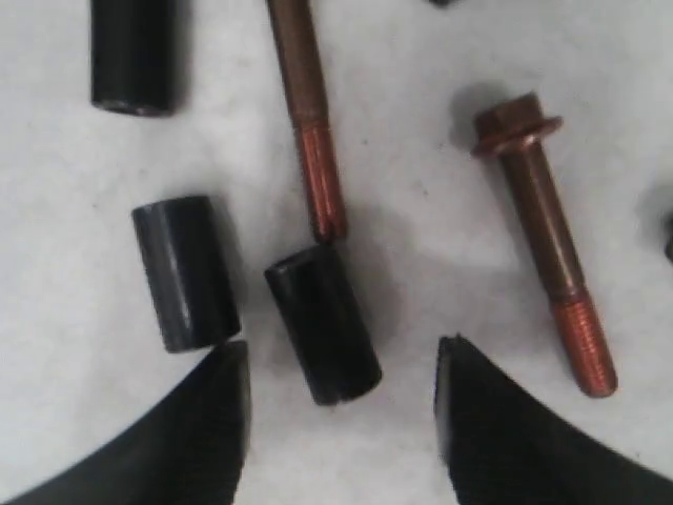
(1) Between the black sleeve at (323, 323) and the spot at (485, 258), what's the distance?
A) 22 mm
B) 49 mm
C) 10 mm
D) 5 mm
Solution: B) 49 mm
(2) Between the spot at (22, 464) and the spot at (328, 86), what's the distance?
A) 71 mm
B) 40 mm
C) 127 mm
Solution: C) 127 mm
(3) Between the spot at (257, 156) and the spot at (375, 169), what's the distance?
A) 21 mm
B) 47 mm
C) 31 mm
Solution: C) 31 mm
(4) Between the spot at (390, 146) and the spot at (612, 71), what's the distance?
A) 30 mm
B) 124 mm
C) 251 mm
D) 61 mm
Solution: D) 61 mm
